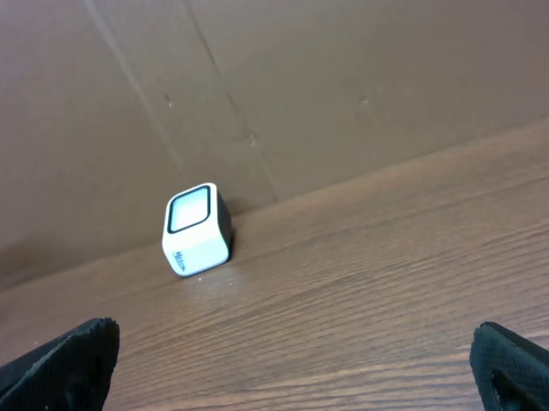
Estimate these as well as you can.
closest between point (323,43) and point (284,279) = Point (284,279)
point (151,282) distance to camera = 59.0 centimetres
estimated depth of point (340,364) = 30.7 centimetres
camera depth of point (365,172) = 60.7 centimetres
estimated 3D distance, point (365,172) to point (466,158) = 15.5 centimetres
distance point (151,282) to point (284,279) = 25.0 centimetres
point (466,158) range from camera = 51.5 centimetres
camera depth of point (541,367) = 6.6 centimetres
